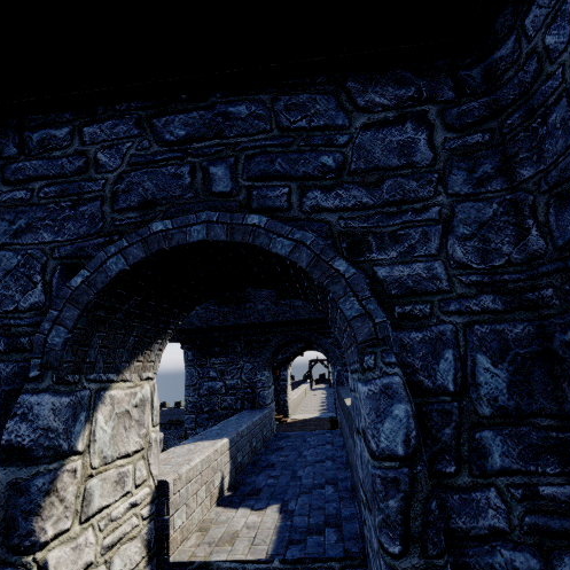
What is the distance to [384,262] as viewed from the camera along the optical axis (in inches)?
133

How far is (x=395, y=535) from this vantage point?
266 cm

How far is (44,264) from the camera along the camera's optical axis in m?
3.77

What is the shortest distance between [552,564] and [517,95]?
382cm

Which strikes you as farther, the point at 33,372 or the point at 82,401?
the point at 82,401

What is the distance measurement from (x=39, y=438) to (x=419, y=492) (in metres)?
3.17

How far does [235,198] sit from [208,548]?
4.90 m

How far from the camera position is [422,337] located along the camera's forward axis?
3.19 meters

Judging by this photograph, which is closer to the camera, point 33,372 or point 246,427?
point 33,372

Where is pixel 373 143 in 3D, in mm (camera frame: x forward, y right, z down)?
(3653, 879, -1399)

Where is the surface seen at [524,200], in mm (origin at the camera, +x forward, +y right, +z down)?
(3164, 2077, -736)

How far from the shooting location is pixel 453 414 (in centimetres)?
303

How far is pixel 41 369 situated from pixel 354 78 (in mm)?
4220

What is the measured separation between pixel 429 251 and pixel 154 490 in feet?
15.4

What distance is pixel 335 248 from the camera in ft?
11.3

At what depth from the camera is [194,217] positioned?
3.58 m

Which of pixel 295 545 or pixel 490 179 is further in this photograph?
pixel 295 545

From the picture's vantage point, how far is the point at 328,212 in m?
3.54

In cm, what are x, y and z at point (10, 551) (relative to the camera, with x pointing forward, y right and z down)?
(294, -220, 214)

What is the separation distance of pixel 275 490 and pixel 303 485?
2.04 feet

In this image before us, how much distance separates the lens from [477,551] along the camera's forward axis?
110 inches

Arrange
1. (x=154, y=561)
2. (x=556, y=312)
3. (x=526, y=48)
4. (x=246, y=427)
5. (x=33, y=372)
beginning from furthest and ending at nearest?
(x=246, y=427) → (x=154, y=561) → (x=33, y=372) → (x=526, y=48) → (x=556, y=312)

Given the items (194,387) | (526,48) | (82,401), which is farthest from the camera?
(194,387)
